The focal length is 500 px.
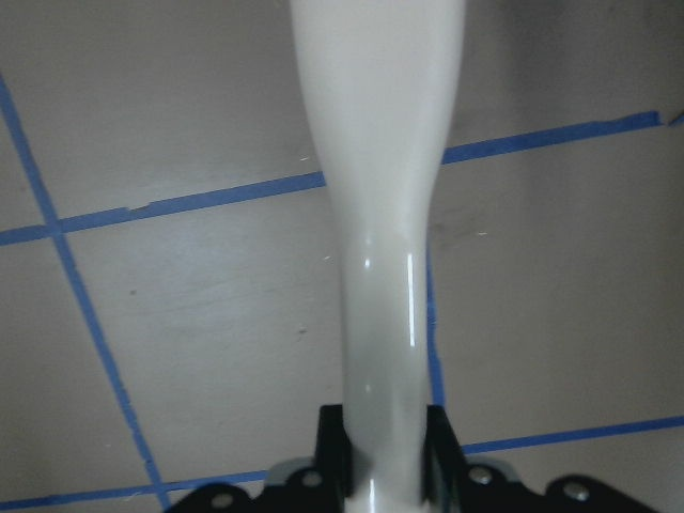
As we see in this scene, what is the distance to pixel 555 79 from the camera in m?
0.296

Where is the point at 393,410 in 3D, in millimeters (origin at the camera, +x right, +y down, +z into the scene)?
(14, 41, 134)

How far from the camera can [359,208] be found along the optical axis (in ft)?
0.420

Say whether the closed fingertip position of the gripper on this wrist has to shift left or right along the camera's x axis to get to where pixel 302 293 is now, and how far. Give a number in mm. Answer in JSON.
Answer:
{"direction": "left", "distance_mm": 41}

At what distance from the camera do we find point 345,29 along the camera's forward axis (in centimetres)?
11.8

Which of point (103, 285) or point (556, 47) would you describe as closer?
point (556, 47)

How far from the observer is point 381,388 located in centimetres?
13.3

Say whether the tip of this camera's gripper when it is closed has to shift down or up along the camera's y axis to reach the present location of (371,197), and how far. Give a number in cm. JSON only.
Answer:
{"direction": "up", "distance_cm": 7.3}

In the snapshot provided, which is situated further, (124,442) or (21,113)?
(124,442)

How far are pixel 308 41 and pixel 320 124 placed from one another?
20 millimetres

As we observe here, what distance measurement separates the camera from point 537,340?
0.364 metres

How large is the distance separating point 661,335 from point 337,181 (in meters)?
0.336

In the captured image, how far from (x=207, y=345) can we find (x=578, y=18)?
324 millimetres

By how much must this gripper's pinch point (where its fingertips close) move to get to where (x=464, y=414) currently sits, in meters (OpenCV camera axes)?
(0.083, 0.065, 0.231)

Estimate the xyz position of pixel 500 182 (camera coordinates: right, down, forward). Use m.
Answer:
(0.101, -0.049, 0.320)

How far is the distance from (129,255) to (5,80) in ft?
0.425

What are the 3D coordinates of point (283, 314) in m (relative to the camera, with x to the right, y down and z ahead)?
(-0.043, 0.041, 0.361)

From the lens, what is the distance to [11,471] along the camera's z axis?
42.6 cm

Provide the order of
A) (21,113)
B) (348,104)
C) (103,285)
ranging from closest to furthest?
(348,104), (21,113), (103,285)

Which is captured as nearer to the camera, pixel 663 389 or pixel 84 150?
pixel 84 150

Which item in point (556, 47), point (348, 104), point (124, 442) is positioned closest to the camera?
point (348, 104)

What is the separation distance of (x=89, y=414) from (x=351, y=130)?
0.379 meters

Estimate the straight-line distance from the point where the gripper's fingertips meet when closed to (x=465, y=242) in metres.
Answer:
0.201

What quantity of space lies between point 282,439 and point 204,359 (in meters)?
0.095

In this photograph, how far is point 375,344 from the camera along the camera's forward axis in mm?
132

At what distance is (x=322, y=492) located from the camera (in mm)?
108

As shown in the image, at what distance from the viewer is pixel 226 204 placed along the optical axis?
33.0cm
